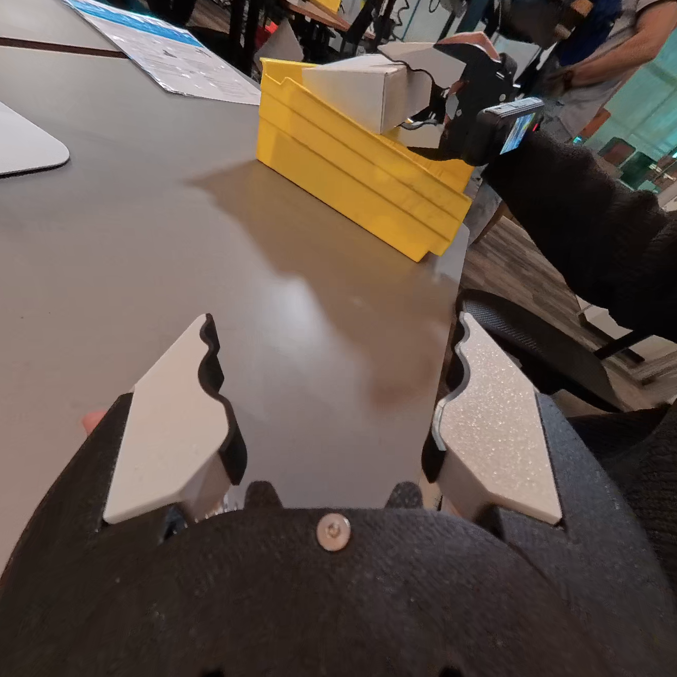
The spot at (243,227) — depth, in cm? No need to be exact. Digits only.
29
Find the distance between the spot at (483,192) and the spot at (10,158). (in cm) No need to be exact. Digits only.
216
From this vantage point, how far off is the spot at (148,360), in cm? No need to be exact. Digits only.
18
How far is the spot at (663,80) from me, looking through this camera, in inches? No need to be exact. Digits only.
147
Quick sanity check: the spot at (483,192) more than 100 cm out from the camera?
Yep.
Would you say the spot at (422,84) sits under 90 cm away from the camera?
Yep.
